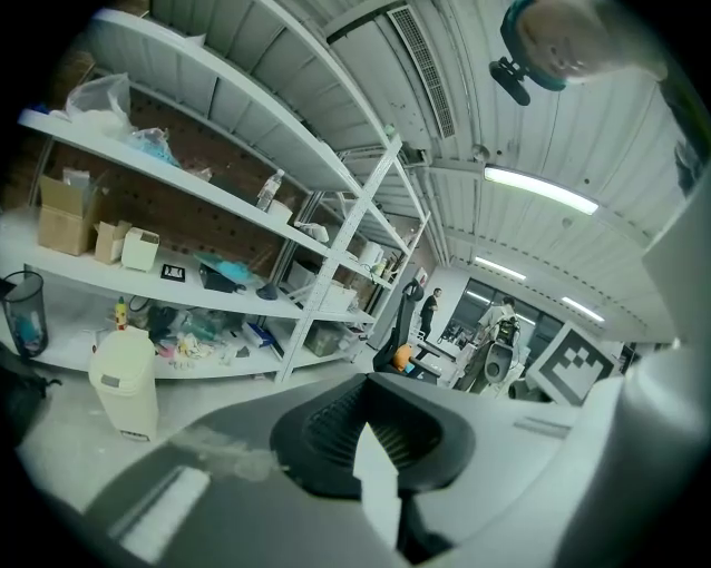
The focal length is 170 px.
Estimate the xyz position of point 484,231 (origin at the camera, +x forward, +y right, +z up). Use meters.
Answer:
(2.724, 2.500, 1.053)

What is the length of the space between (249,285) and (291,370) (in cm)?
66.2

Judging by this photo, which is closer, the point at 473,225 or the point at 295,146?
the point at 295,146

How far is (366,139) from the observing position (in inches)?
38.27

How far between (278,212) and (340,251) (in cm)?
44.3

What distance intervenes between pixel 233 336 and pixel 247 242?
27.81 inches

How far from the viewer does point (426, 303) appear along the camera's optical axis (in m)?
3.78

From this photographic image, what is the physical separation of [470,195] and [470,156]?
758mm

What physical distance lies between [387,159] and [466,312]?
4889mm

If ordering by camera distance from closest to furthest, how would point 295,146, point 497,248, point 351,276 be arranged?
point 295,146
point 351,276
point 497,248

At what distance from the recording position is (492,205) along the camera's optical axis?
202.5cm

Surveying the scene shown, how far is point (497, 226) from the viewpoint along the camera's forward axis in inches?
93.10

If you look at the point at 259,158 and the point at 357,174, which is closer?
the point at 259,158

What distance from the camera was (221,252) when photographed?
3.422ft

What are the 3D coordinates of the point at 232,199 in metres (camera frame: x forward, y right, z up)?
(0.516, -0.460, 0.316)

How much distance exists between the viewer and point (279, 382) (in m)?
1.05

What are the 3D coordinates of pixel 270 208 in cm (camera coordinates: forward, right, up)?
(70.6, -39.8, 35.2)

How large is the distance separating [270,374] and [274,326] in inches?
18.04

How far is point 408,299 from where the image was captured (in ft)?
4.11

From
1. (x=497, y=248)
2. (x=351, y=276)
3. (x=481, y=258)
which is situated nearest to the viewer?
(x=351, y=276)

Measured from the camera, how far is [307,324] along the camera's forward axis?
3.488ft

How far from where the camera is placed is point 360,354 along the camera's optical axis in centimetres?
209.9

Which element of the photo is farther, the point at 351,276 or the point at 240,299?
the point at 351,276
